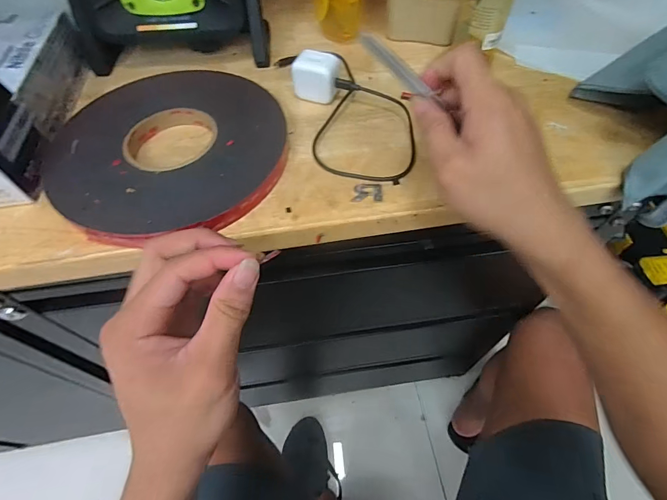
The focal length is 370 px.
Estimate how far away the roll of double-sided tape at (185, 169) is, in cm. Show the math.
Opposite edges: (42, 183), (287, 131)
Physical span ≈ 23.7 cm
Span in the image = √((287 - 42)² + (183 - 131)²) = 250 px
Distance = focal length · physical span / span in the image = 370 · 23.7 / 250 = 35.1 cm
